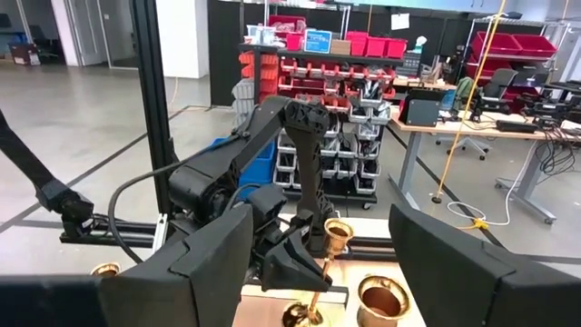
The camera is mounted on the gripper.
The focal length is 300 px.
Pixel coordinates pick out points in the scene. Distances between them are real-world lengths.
Calculate the distance from the point at (477, 202) to the point at (531, 257). Roughly is fine. Answer: 0.8 meters
Distance from camera to the point at (142, 124) minus distance to the point at (531, 257): what is it? Roughly is fine. Answer: 1.8 meters
What distance is the point at (52, 111) from the camera at? Roughly is fine. Answer: 4.1 meters
which is deeper the point at (525, 144) or the point at (39, 206) Answer: the point at (525, 144)
The point at (10, 85) further away than the point at (477, 202)? (yes/no) Answer: yes
Give me the direct distance from the point at (525, 144) to the point at (10, 85). Roughly is fine. Answer: 8.4 meters
